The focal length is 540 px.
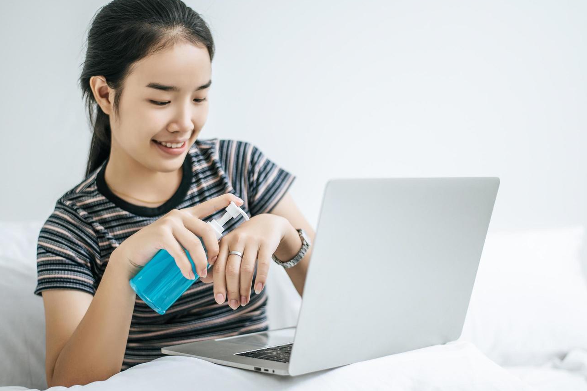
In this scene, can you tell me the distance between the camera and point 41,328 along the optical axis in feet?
3.43

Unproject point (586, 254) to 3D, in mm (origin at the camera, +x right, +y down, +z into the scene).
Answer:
(984, 199, 1847)

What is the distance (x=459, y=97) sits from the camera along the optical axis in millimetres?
1756

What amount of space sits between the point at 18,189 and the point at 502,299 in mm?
1264

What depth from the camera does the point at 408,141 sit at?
69.6 inches

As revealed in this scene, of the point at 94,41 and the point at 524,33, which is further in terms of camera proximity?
the point at 524,33

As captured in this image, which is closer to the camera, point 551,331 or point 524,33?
point 551,331

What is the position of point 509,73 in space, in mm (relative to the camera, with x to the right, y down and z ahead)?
(684, -387, 1747)

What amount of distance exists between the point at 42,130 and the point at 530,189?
1.50 metres

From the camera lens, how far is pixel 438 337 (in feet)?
2.62

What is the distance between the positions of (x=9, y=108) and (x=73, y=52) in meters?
0.22

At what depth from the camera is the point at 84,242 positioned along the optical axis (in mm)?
951

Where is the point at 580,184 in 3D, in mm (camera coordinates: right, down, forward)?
(945, -37, 1814)

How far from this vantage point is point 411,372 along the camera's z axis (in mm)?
688

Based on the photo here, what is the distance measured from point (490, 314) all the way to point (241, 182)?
0.71 meters

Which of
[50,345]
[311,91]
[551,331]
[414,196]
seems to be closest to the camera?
[414,196]

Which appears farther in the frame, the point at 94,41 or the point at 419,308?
the point at 94,41

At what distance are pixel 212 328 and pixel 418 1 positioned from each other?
3.99ft

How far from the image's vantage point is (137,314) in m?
1.00

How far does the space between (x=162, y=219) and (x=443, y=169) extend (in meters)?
1.28

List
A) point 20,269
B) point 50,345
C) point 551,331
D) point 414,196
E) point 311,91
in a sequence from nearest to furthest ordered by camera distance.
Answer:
point 414,196 → point 50,345 → point 20,269 → point 551,331 → point 311,91

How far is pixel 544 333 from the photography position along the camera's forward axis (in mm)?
1304

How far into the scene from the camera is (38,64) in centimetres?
139
